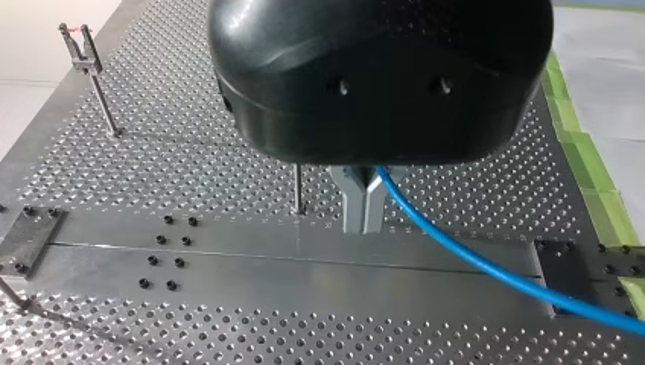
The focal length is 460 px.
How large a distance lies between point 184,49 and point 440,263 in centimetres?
59.4

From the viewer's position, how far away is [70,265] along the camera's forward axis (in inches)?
20.74

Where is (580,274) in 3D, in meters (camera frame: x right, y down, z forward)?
(0.292, 0.094, 0.534)

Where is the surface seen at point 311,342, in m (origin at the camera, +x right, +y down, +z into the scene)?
(-0.015, 0.153, 0.473)

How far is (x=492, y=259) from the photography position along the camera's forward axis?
1.803ft

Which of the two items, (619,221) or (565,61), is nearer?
(619,221)

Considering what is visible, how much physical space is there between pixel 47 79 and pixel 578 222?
1.975m

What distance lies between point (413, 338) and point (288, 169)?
11.13 inches

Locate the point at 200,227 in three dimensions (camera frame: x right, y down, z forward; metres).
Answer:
(-0.155, 0.043, 0.569)

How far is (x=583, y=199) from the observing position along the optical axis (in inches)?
24.32

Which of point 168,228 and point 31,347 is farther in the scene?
point 168,228

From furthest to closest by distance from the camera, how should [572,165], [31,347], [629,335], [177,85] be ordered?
[177,85], [572,165], [629,335], [31,347]

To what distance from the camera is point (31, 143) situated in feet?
2.166

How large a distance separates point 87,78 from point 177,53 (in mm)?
153

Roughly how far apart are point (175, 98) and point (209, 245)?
304 mm

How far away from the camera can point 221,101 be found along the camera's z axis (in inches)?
29.11

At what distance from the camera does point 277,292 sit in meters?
0.511

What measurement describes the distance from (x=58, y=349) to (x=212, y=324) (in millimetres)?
150

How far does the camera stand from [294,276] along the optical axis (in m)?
0.526

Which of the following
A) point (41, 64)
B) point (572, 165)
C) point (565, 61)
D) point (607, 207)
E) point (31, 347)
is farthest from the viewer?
point (41, 64)

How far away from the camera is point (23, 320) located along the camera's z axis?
481 mm

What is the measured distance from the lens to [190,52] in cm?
83.2

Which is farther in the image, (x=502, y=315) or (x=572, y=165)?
(x=572, y=165)
